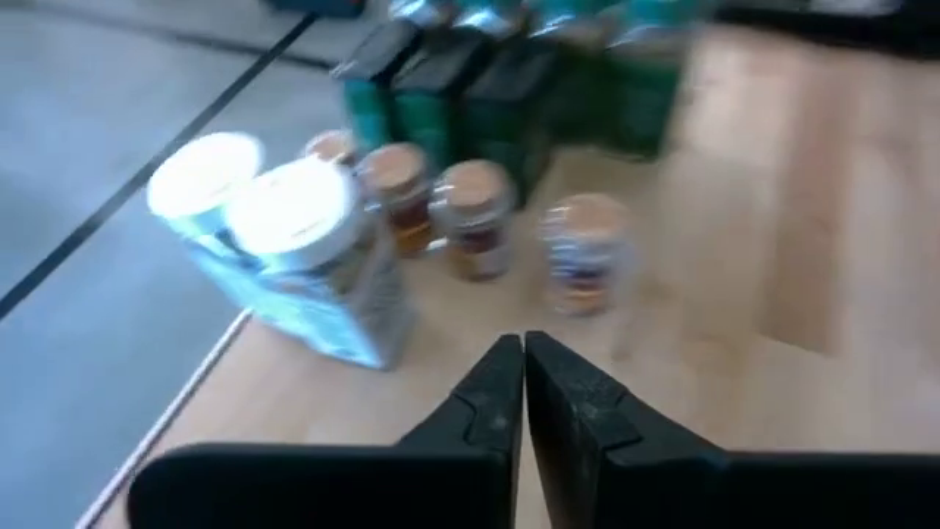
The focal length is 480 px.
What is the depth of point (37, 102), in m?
2.097
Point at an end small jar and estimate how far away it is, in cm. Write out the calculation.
Pixel: (585, 235)
Endpoints: (548, 257), (630, 251)
Apparent span = sqrt((630 - 548)**2 + (257 - 251)**2) = 82 px
True span ~ 3.9 cm
Depth = focal length * true span / apparent span = 480 * 3.9 / 82 = 22.8 cm
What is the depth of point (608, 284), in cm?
23.6
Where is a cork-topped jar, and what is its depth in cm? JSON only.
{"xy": [475, 196], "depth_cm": 22.8}
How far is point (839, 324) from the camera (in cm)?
28.0
